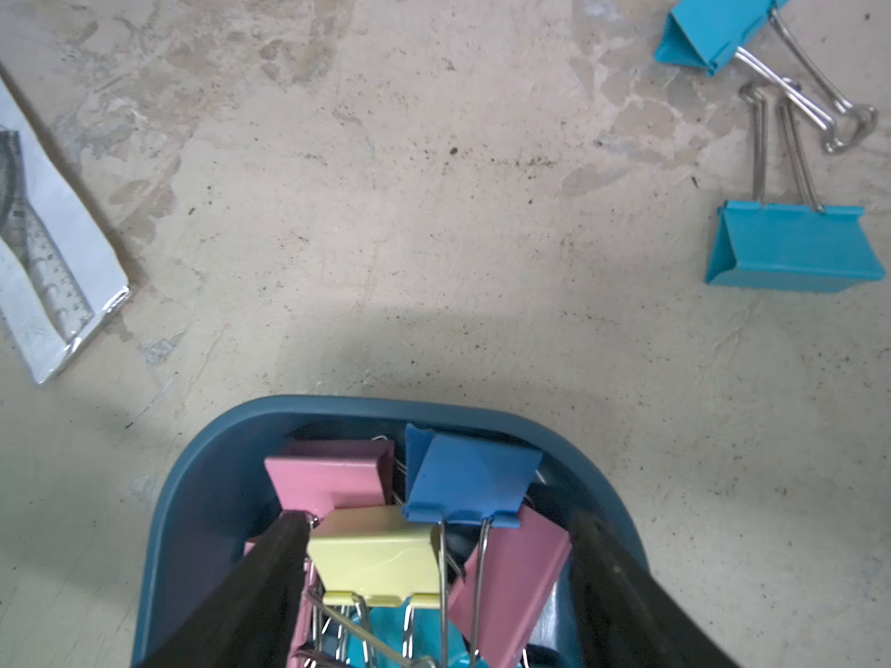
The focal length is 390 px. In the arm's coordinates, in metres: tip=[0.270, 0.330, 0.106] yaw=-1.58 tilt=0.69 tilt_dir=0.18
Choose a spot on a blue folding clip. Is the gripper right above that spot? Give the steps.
Blue folding clip: pixel (470, 479)
Spot straight below the gripper: (462, 493)
Gap right in the picture: about 0.004 m
Gap up in the picture: about 0.005 m
Picture right, in the arm's axes = (cos(yaw), sin(yaw)) = (cos(-1.58), sin(-1.58)) = (-0.009, -1.000)
Picture up, in the arm's axes = (-sin(yaw), cos(yaw)) = (1.000, -0.009)
Move = gap right * picture right + gap up * picture up = 0.004 * (-0.009, -1.000) + 0.005 * (1.000, -0.009) = (0.005, -0.004) m
Goal = tip + move = (0.270, 0.330) + (0.005, -0.004) = (0.275, 0.326) m
Length of the move = sqrt(0.005^2 + (-0.004)^2) = 0.006 m
Lined up (within 0.02 m)? 0.006 < 0.02, so yes
